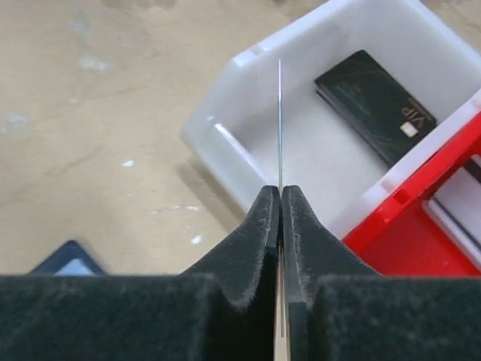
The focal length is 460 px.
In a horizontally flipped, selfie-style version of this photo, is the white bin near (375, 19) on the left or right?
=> left
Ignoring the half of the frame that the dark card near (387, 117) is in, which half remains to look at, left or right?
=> left
